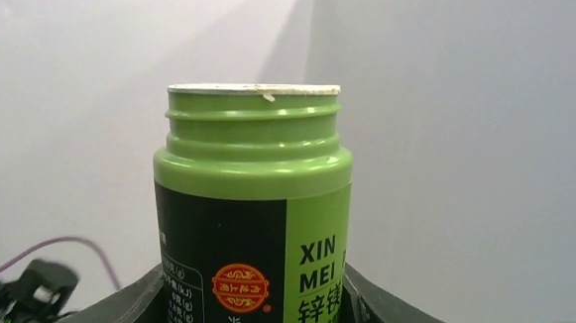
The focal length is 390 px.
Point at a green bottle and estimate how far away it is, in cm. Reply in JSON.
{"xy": [253, 166], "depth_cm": 7.9}
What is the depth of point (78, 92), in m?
0.688
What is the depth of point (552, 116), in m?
0.493
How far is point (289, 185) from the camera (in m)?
0.079
